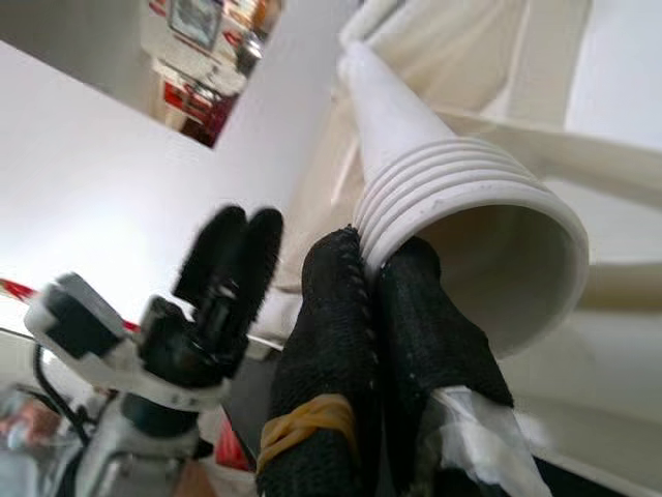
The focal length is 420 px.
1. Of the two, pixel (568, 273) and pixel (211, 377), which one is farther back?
Pixel (211, 377)
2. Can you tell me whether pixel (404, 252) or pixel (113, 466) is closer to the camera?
Pixel (404, 252)
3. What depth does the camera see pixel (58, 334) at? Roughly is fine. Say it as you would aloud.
Twenty-one centimetres
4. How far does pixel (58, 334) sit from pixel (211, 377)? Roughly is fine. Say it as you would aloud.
Eight centimetres
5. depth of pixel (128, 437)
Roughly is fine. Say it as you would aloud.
Twenty-three centimetres
